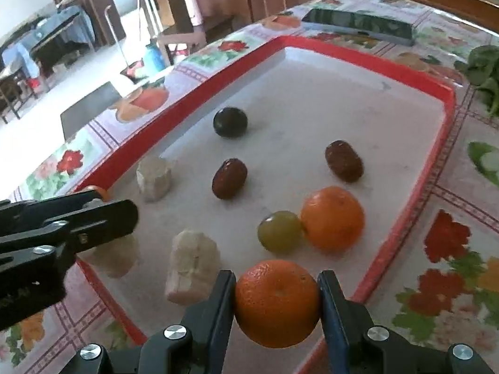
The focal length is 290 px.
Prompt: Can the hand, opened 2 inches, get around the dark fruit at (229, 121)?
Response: Yes

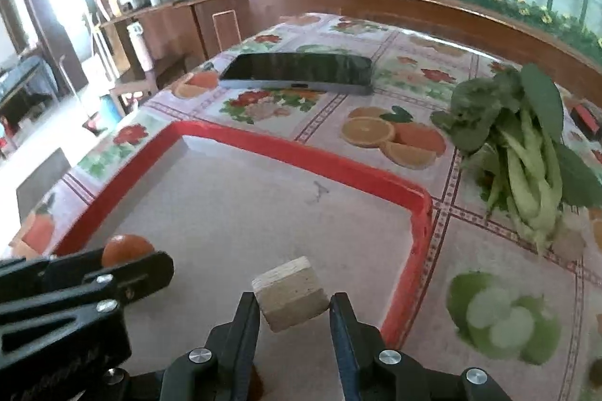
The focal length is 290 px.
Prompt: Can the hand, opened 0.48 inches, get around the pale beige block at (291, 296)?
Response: No

